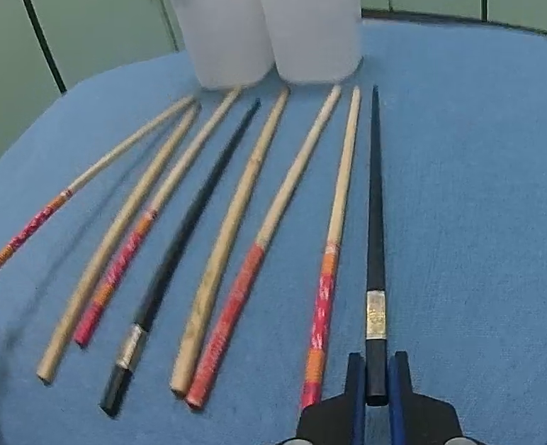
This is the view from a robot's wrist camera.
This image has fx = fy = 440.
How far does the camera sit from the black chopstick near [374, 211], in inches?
That's 7.6 in.
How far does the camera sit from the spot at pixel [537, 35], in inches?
That's 13.0 in.
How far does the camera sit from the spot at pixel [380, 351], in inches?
That's 4.9 in.
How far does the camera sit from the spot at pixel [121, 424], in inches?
That's 6.1 in.
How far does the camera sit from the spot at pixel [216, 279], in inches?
That's 7.6 in.
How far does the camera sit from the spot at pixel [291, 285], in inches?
That's 7.3 in.
